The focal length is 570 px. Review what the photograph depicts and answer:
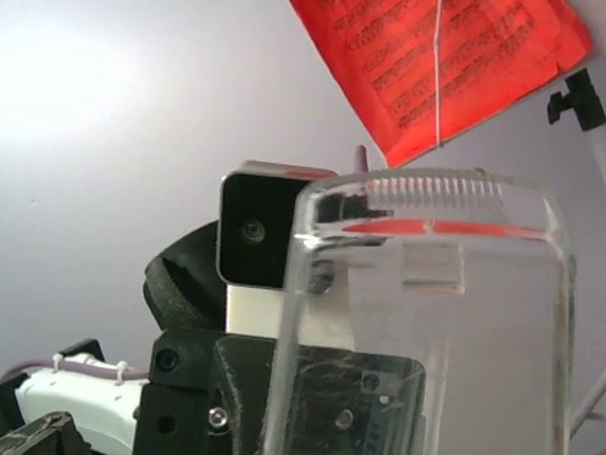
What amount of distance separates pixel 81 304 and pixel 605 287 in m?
0.726

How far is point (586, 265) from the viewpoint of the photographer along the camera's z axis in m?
0.767

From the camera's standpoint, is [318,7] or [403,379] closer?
[403,379]

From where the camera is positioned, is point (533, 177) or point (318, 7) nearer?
point (318, 7)

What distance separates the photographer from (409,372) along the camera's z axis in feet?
0.287

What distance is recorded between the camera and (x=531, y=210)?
0.267 ft

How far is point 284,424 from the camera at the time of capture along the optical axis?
0.302 ft

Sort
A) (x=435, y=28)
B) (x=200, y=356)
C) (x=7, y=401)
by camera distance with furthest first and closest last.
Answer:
(x=435, y=28), (x=7, y=401), (x=200, y=356)

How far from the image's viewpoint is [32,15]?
77.1 centimetres

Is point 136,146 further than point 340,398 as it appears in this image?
Yes

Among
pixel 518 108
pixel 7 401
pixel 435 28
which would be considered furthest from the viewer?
pixel 518 108

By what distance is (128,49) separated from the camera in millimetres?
769

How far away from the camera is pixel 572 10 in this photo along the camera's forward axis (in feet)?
1.513

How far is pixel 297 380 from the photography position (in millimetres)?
90

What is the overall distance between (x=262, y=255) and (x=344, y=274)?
11.6cm

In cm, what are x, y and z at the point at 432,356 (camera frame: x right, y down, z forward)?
(2.0, 2.0, 8.7)

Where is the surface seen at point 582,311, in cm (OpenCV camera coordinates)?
(39.8, 12.0, 76.6)

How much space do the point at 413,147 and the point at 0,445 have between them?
483mm

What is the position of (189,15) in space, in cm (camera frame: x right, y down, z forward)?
(-14.9, -28.1, 76.9)

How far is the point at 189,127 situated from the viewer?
76.9cm

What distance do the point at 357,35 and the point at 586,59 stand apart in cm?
21.1

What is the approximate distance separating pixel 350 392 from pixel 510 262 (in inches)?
1.28

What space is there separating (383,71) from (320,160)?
231mm
